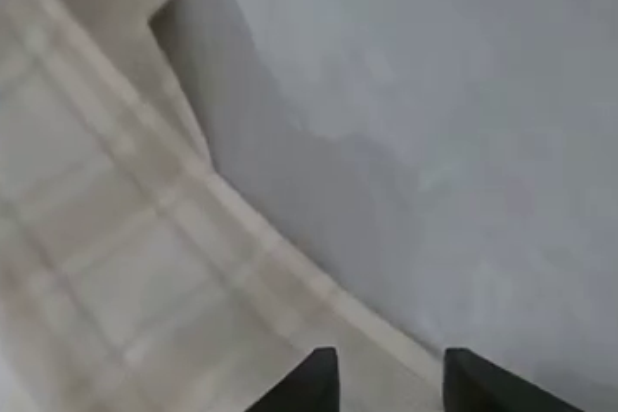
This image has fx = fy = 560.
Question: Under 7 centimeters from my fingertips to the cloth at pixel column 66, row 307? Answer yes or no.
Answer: No.

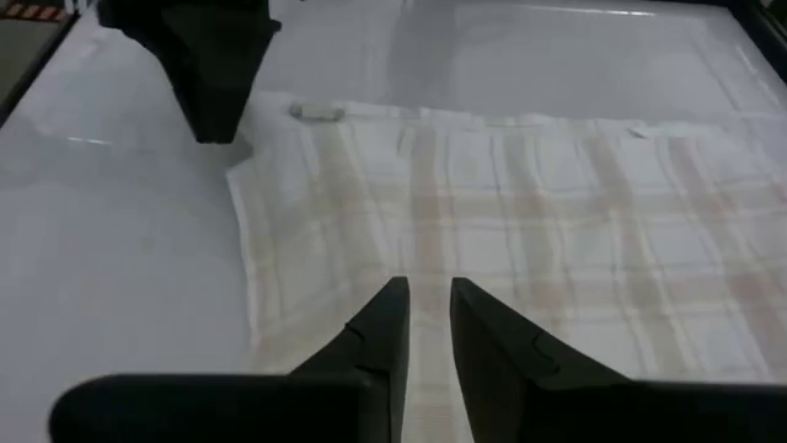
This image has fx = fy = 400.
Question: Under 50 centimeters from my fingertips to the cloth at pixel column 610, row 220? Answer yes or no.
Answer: Yes.

